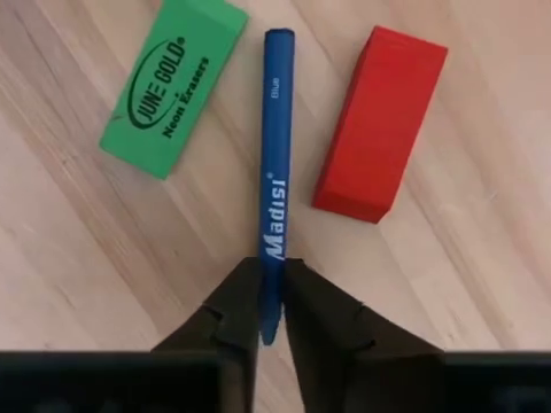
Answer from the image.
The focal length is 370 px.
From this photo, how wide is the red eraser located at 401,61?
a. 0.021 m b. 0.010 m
a
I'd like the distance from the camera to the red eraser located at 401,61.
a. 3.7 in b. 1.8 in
a
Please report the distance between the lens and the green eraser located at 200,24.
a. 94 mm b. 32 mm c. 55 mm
a
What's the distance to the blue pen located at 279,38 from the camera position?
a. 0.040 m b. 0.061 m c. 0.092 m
c
